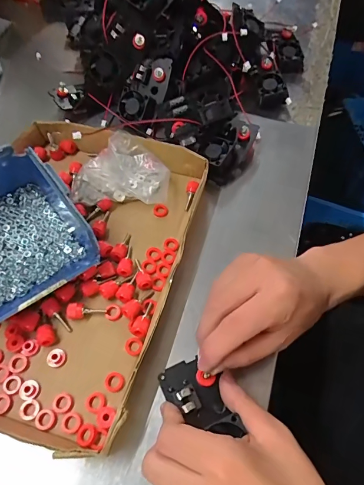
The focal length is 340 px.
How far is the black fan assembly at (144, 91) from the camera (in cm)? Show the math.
Edges: (154, 59), (136, 120)
True size ≈ 8.5 cm
Size in pixels = √((154 − 136)² + (120 − 59)²) = 64 px
Distance from the camera = focal length × true size ÷ size in pixels = 340 × 8.5 ÷ 64 = 45.2 cm
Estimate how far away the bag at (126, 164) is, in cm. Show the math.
Edges: (74, 178), (169, 178)
True size ≈ 11.1 cm
Size in pixels = 169 − 74 = 95 px
Distance from the camera = focal length × true size ÷ size in pixels = 340 × 11.1 ÷ 95 = 39.7 cm
